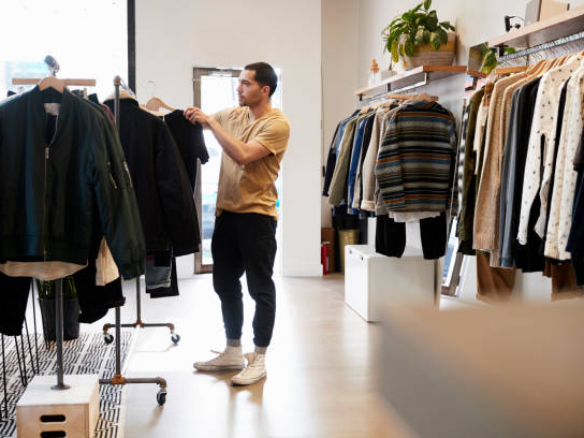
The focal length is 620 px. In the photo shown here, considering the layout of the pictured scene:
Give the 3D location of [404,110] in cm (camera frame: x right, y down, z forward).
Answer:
(71, -69, 396)

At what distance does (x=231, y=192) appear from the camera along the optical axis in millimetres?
3144

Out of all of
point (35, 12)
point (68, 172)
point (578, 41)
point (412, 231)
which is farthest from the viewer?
point (35, 12)

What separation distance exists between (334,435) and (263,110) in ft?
5.36

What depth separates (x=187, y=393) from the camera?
119 inches

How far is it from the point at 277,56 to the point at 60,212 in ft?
14.7

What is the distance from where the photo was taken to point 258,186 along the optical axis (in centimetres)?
315

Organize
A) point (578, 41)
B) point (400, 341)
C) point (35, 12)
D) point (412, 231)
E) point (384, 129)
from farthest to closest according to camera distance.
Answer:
point (35, 12) → point (412, 231) → point (384, 129) → point (578, 41) → point (400, 341)

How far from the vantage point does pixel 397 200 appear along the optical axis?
3.90 meters

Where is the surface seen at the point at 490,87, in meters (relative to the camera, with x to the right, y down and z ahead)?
(0.93, -0.62, 2.94)

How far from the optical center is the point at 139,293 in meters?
3.95

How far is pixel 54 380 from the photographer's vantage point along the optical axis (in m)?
2.56

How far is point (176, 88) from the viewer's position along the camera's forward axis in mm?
6182

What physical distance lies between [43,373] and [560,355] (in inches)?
125

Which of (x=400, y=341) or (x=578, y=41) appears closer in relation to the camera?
(x=400, y=341)

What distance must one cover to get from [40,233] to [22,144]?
13.3 inches

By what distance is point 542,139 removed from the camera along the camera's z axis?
248 cm

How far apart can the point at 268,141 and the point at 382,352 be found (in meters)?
2.31

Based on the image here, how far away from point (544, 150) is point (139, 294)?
2.58m

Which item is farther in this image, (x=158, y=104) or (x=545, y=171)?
(x=158, y=104)

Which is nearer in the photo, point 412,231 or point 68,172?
point 68,172

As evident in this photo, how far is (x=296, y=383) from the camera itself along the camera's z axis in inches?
124

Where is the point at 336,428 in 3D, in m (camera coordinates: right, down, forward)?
(0.19, 0.88, 2.61)
